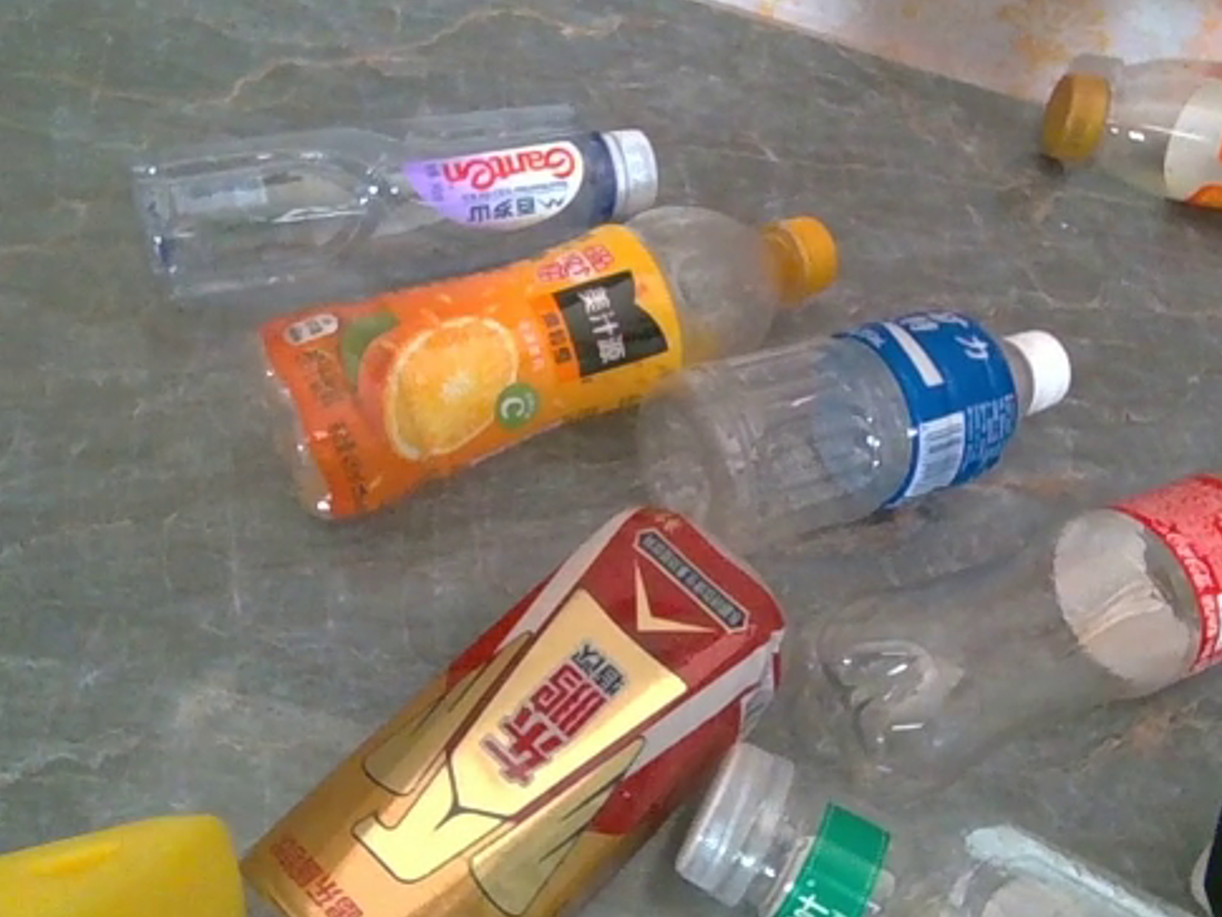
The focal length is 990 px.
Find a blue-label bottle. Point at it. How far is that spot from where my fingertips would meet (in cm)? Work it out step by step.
Where the fingertips would meet: at (720, 842), depth ≈ 9.4 cm
Blue-label bottle: at (885, 424), depth ≈ 31.3 cm
Ahead = object depth - fingertip depth = 31.3 - 9.4 = 21.9 cm
Right of the fingertips ≈ 5.5 cm
Down from the fingertips ≈ -5.1 cm
Total distance = √(ahead² + right² + down²) = √(21.9² + 5.5² + (-5.1)²) = 23.1 cm
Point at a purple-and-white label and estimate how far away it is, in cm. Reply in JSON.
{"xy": [500, 185], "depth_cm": 34.8}
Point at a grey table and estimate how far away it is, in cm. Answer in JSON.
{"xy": [66, 500], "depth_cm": 30.6}
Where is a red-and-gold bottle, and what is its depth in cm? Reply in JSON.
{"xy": [520, 802], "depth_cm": 22.5}
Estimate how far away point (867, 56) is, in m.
0.518
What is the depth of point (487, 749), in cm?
23.0
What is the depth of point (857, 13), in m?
0.515
